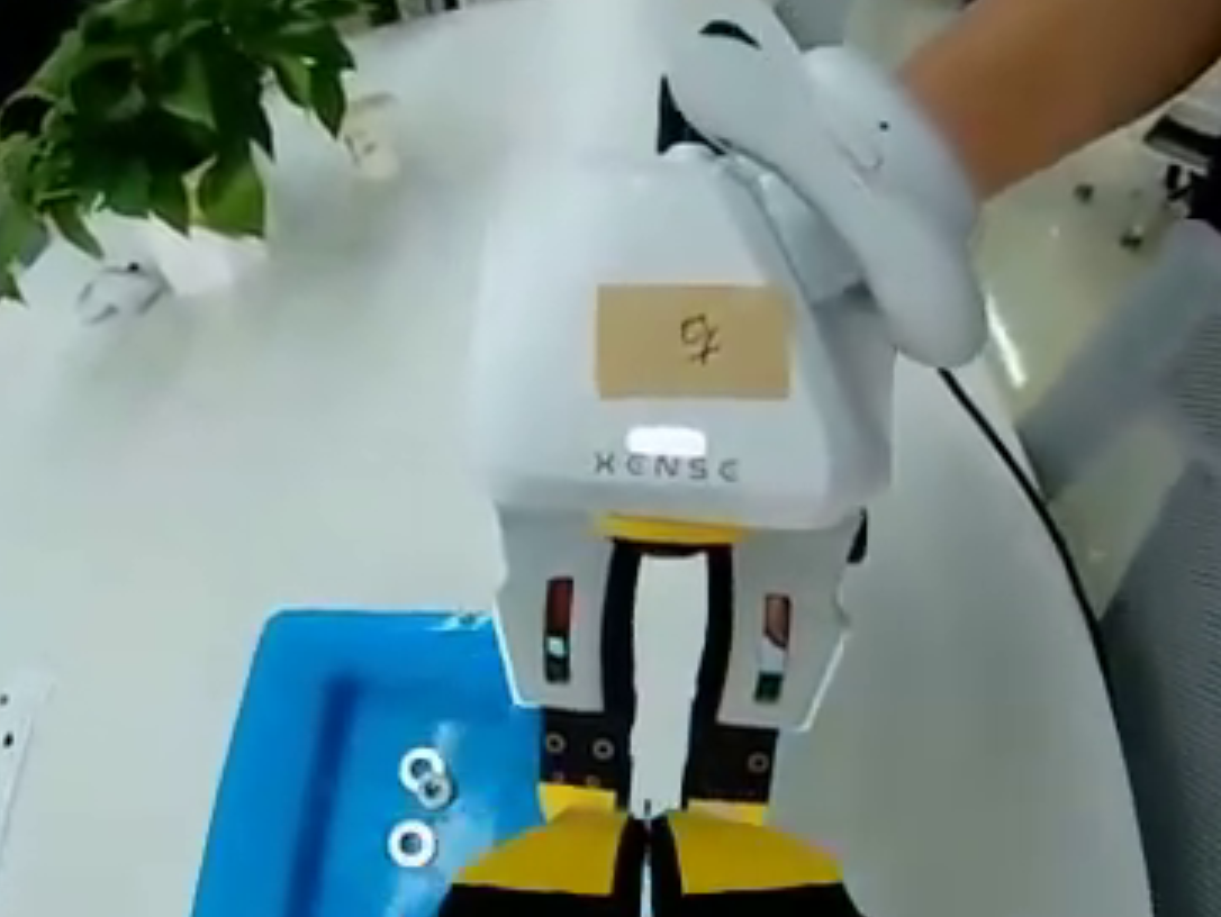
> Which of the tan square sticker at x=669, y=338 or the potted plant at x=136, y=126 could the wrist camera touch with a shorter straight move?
the tan square sticker
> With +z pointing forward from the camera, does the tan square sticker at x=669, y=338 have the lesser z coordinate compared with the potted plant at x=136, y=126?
yes
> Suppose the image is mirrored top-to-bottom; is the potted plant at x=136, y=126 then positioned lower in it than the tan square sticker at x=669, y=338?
yes
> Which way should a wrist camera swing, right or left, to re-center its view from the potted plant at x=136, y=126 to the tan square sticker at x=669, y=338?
right
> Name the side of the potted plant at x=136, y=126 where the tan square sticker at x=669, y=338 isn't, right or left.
left
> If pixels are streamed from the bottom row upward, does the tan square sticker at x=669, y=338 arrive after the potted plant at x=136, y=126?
no
